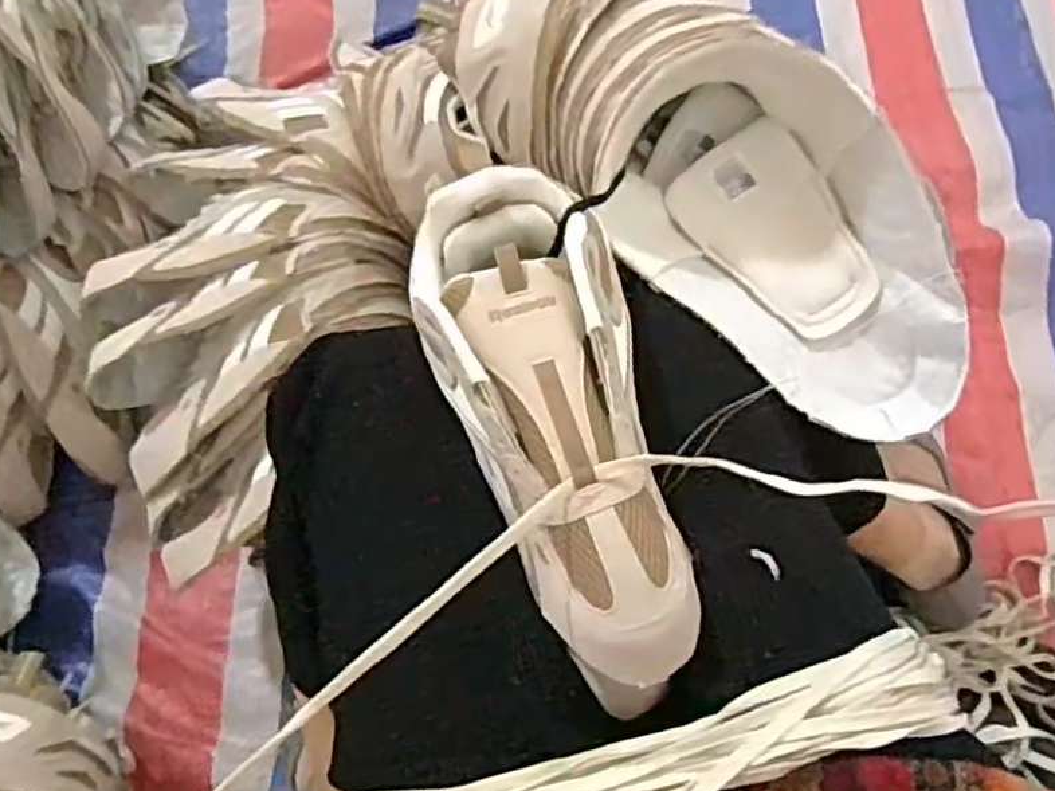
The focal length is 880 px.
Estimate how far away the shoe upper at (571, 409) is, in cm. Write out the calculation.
Edge pixels: (468, 174), (670, 685)
Actual size ≈ 27.4 cm
Size in the image = √((670 - 468)² + (685 - 174)²) = 549 px
Distance from the camera = focal length · actual size / size in the image = 880 · 27.4 / 549 = 43.9 cm
